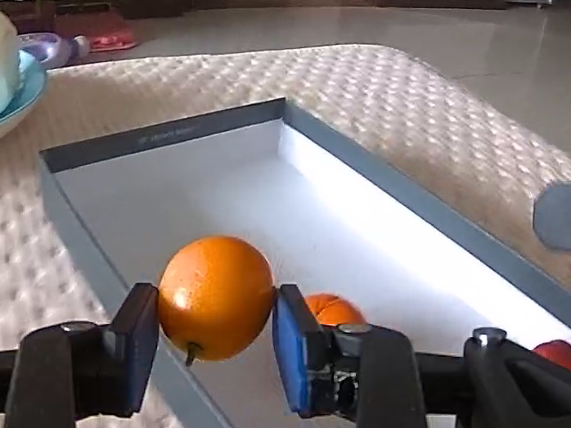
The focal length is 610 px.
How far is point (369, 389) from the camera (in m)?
0.083
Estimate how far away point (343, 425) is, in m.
0.230
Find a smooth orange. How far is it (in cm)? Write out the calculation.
Location: (215, 296)
Endpoints: (214, 236), (217, 361)
Size in the image = √((217 - 214)² + (361 - 236)²) = 125 px
Physical size ≈ 3.1 cm
Distance = focal length × physical size / size in the image = 610 × 3.1 / 125 = 15.1 cm
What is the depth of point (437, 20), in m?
2.646
